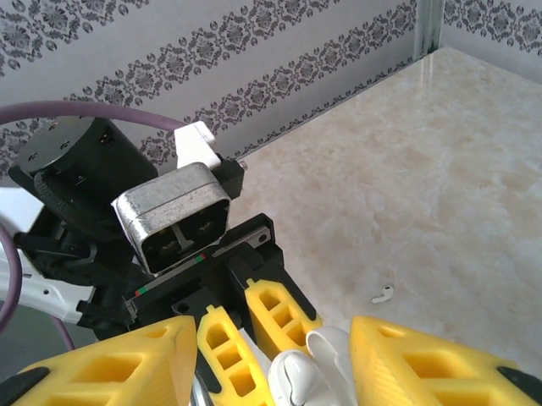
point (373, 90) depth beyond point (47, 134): 50.4cm.
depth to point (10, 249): 23.6cm.
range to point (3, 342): 49.2cm.
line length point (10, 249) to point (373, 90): 68.4cm.
